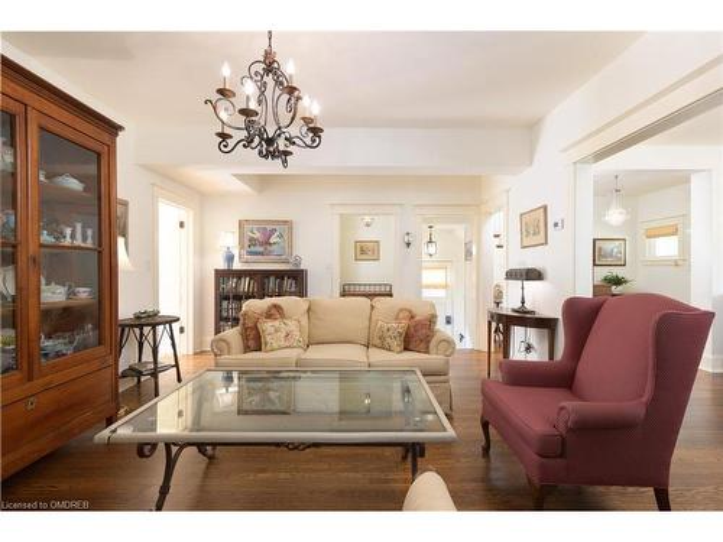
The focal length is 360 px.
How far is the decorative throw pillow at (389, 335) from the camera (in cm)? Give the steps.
Edge pixels: (373, 335), (405, 335)
Actual size ≈ 29.1 cm
Size in the image = 405 - 373 = 32 px
Distance from the camera = focal length * actual size / size in the image = 360 * 29.1 / 32 = 327.4 cm
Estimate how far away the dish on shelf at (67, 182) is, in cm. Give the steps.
Edge pixels: (51, 178), (84, 188)
Actual size ≈ 21.4 cm
Size in the image = sqrt((84 - 51)^2 + (188 - 178)^2) = 34 px
Distance from the camera = focal length * actual size / size in the image = 360 * 21.4 / 34 = 226.6 cm
